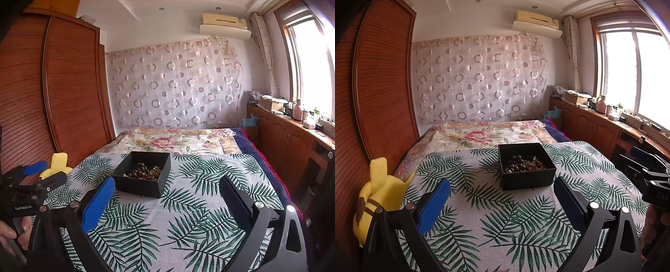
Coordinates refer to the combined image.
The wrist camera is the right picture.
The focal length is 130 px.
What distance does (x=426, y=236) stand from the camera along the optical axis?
0.164 metres

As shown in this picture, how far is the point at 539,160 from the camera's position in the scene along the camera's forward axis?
14.56 inches

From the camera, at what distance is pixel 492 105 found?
211.3cm

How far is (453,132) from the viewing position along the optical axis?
1.265m

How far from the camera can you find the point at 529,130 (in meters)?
1.381

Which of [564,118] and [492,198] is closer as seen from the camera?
[492,198]

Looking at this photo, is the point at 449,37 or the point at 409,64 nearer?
the point at 409,64

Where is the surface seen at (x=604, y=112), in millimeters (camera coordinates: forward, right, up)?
(1278, 1350, 402)

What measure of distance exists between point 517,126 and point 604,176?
1173 mm

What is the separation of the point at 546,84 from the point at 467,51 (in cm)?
147.9

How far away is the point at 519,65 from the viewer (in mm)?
1864

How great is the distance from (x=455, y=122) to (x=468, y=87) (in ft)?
2.671

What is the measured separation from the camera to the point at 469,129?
4.489 ft

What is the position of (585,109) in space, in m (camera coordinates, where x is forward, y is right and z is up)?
(1.407, 1.101, 0.437)

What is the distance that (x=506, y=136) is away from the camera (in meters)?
1.252

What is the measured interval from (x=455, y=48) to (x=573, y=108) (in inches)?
81.16

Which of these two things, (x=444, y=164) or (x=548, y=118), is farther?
(x=548, y=118)
